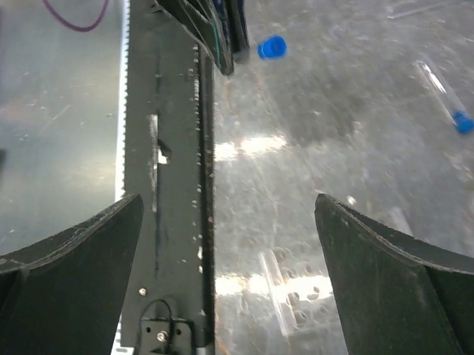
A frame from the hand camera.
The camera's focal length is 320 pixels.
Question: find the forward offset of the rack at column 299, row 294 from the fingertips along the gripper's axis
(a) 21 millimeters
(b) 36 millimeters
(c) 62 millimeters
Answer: (a)

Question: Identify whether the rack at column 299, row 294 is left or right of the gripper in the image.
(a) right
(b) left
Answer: (a)

